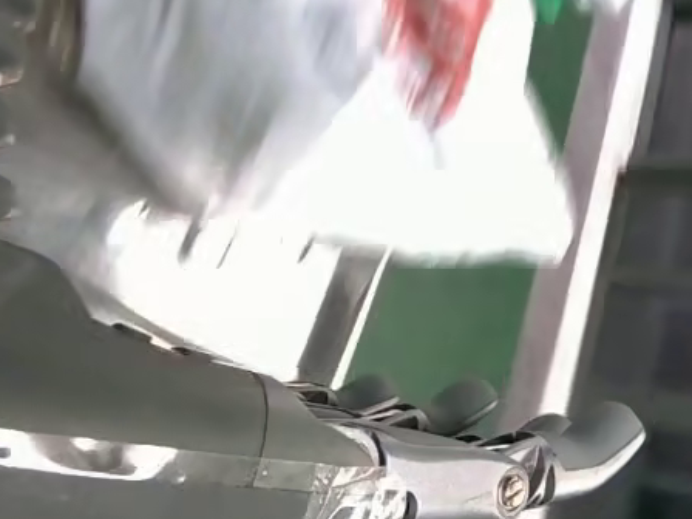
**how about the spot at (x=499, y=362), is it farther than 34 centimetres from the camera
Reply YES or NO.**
YES

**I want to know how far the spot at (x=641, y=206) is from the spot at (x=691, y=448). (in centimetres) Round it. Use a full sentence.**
The direct distance between the spot at (x=641, y=206) and the spot at (x=691, y=448) works out to 102 centimetres.

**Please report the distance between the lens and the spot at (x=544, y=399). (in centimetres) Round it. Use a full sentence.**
The spot at (x=544, y=399) has a depth from the camera of 233 centimetres.

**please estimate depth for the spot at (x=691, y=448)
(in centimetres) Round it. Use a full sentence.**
Relative to the camera, the spot at (x=691, y=448) sits at a depth of 228 centimetres.

